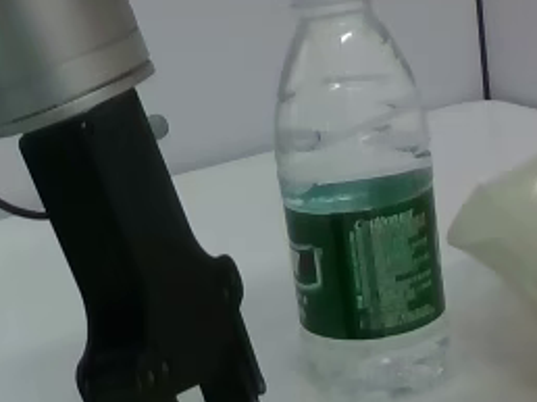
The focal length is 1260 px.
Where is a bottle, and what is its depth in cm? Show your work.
Location: (352, 126)
Edge pixels: (281, 181), (432, 162)
Size in pixels = √((432 − 281)² + (181 − 162)²) = 152 px
Physical size ≈ 5.8 cm
Distance from the camera = focal length × physical size / size in pixels = 1260 × 5.8 / 152 = 48.1 cm
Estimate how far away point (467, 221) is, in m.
0.531
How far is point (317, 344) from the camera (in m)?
0.516
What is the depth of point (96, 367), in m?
0.398
